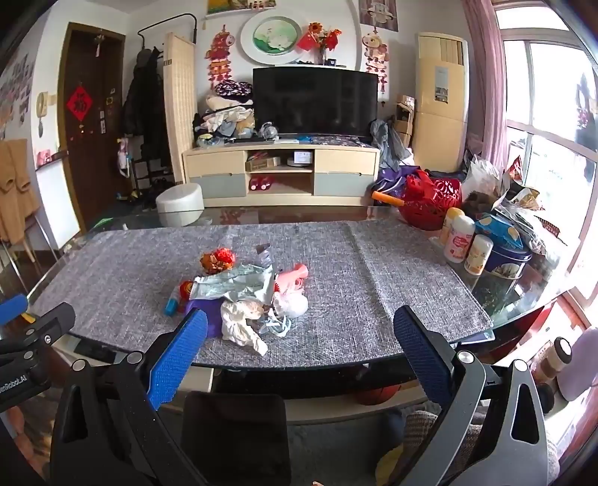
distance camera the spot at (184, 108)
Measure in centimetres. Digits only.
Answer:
142
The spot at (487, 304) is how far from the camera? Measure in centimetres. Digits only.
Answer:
33
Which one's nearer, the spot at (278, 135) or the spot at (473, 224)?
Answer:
spot at (473, 224)
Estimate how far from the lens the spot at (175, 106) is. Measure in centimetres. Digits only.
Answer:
127
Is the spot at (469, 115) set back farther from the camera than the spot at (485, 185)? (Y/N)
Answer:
Y.
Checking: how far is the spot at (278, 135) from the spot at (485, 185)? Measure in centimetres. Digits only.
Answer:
164
